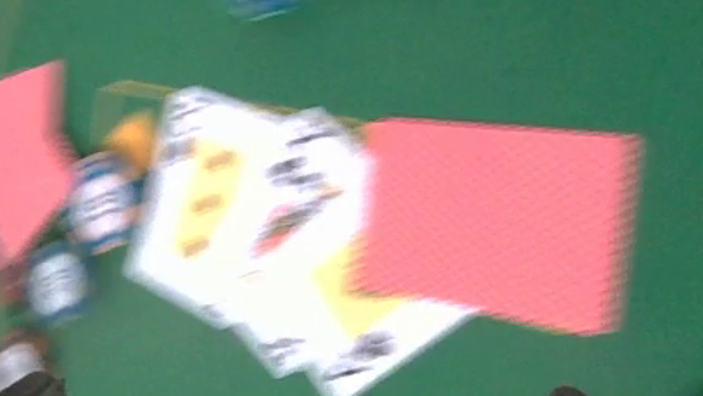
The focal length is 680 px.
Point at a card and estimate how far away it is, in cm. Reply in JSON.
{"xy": [208, 178], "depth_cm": 29.2}
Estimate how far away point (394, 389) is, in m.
0.25
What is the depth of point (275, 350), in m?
0.27
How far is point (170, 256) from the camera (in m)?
0.30
